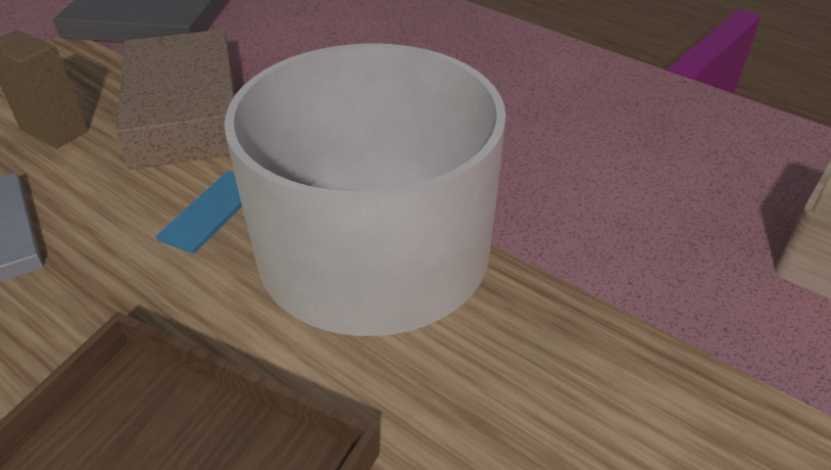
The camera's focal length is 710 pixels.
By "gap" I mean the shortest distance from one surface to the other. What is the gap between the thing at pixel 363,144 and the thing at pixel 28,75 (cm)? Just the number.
15

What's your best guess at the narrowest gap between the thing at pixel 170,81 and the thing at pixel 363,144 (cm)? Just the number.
5

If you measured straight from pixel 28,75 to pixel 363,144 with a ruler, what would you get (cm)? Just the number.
19

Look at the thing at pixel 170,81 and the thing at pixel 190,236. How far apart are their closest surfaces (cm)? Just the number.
2

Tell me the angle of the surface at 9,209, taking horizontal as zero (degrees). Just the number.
0

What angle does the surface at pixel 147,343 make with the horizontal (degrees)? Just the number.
90

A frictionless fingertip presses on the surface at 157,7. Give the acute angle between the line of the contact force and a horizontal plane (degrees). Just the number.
90

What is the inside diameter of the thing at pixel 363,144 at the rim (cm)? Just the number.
11

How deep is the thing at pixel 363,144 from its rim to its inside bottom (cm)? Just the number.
8

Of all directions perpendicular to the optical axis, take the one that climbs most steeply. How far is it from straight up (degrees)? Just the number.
42

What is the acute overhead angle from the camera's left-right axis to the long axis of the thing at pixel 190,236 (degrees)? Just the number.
65

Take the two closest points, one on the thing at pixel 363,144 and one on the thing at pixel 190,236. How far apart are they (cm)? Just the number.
2

